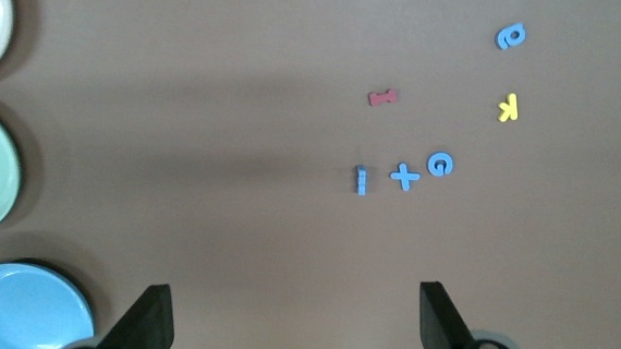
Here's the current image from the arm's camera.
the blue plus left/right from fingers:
right by 4.6 in
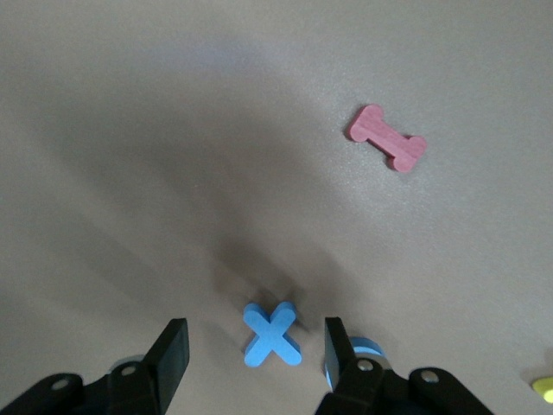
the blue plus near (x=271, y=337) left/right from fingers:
right by 0.3 in
